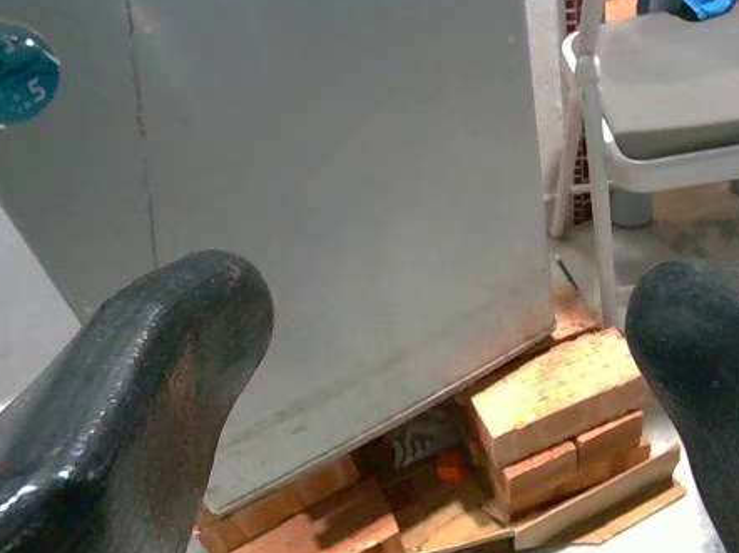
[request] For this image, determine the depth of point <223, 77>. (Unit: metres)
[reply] ~0.483 metres.
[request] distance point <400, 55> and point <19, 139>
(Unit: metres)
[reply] ~0.280 metres.
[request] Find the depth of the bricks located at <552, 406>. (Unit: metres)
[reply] ~0.766 metres.
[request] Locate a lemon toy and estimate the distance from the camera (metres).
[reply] No lemon toy in this image.
